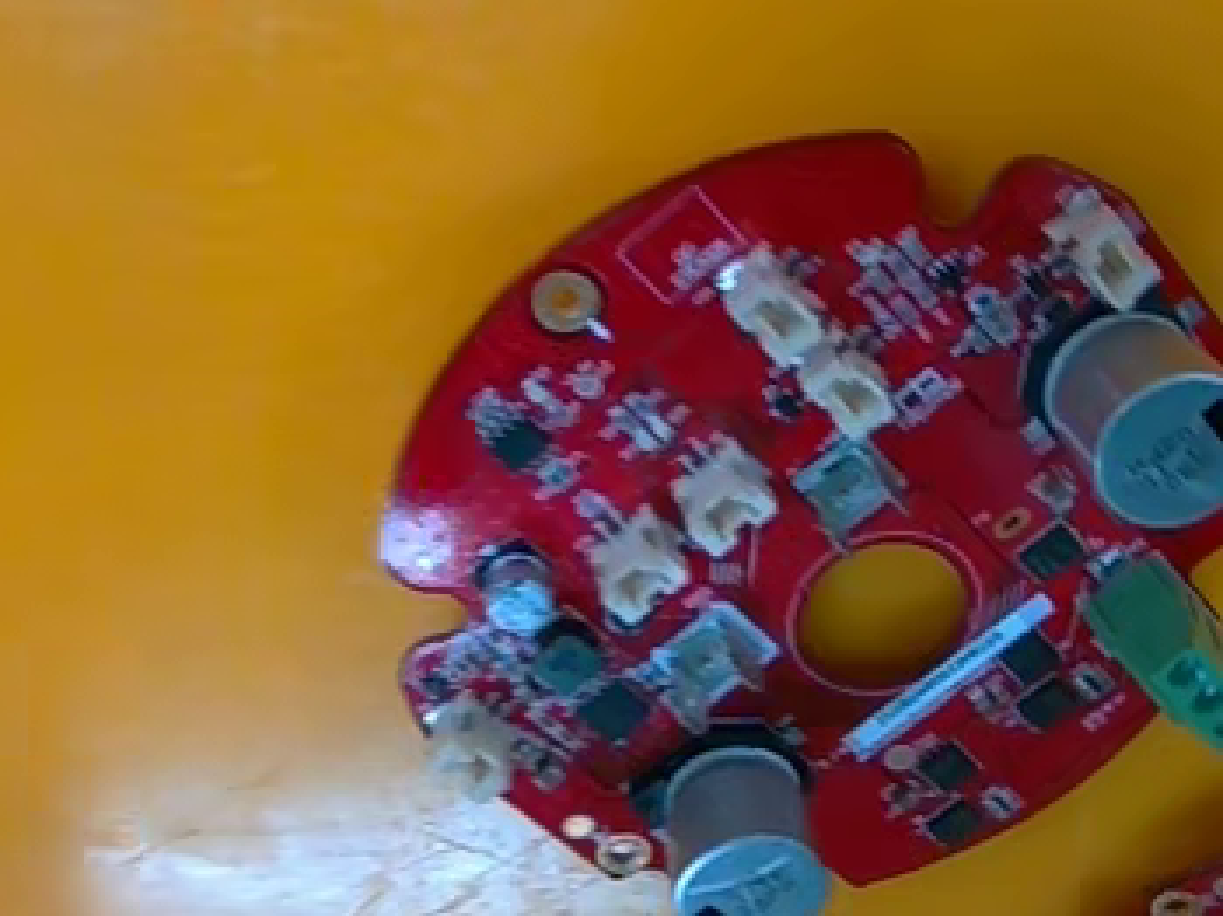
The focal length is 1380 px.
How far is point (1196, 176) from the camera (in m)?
0.14
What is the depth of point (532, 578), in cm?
13.5
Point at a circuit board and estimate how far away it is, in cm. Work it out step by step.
Position in the image: (634, 494)
Opposite edges: (466, 758), (1178, 263)
Size in the image = sqrt((1178 - 466)^2 + (758 - 263)^2) = 867 px
True size: about 8.7 cm
Depth = focal length * true size / size in the image = 1380 * 8.7 / 867 = 13.8 cm
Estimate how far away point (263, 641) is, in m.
0.15
